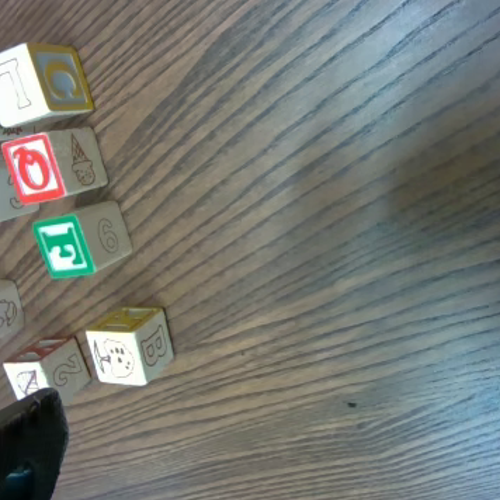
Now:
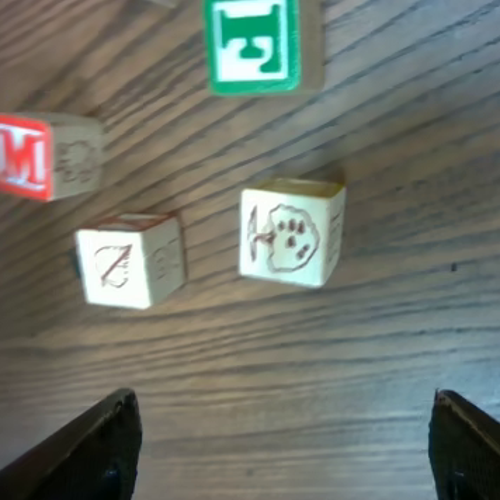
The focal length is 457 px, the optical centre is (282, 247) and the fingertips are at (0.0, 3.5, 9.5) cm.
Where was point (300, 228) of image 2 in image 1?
[121, 352]
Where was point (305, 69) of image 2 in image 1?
[96, 259]
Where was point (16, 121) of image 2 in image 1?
out of view
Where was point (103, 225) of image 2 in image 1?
[21, 355]
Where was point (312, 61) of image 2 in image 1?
[111, 244]
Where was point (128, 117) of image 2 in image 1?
[29, 277]
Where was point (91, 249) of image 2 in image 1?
[14, 374]
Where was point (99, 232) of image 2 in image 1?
[15, 364]
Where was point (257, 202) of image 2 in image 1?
[95, 338]
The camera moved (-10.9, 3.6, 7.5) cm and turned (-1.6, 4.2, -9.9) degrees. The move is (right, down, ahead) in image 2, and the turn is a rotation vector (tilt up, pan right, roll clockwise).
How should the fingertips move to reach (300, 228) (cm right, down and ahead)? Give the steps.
Same point in image 1: (121, 352)
Lens distortion: small
Corrected for the turn = (121, 352) rotated by (1.6, -4.2, 9.9) degrees = (68, 309)
Shift in x = 68 - 300 = -232 px
Pixels from centre = 68 - 282 = -214 px
Depth = (focal length × move right - pixels from centre × move ahead) / shift = (457 × (-10.9) - (-214) × 7.5) / (-232) = (-4981.3 - (-1605)) / (-232) = -3376.3 / (-232) = 14.6 cm
Right of the camera = (x - centre x) × depth / focal length = (300 - 282) × 14.6 / 457 = 0.6 cm
Down from the camera = (y - centre y) × depth / focal length = (228 - 247) × 14.6 / 457 = -0.6 cm
From the fingertips = (right, down, depth) - fingertips = (0.6, -0.6, 14.6) - (0.0, 3.5, 9.5) = (0.6, -4.1, 5.1) cm
Would the fingertips close on that exact spot? no
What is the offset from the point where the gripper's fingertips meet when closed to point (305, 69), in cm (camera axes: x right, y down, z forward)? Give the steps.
Same point in image 1: (96, 259)
Lens distortion: small
Corrected for the turn = (96, 259) rotated by (1.6, -4.2, 9.9) degrees = (58, 210)
Shift in x = 58 - 305 = -247 px
Pixels from centre = 58 - 282 = -224 px
Depth = (focal length × move right - pixels from centre × move ahead) / shift = (457 × (-10.9) - (-224) × 7.5) / (-247) = (-4981.3 - (-1680)) / (-247) = -3301.3 / (-247) = 13.4 cm
Right of the camera = (x - centre x) × depth / focal length = (305 - 282) × 13.4 / 457 = 0.7 cm
Down from the camera = (y - centre y) × depth / focal length = (69 - 247) × 13.4 / 457 = -5.2 cm
From the fingertips = (right, down, depth) - fingertips = (0.7, -5.2, 13.4) - (0.0, 3.5, 9.5) = (0.7, -8.7, 3.9) cm
Would the fingertips close on that exact spot? no
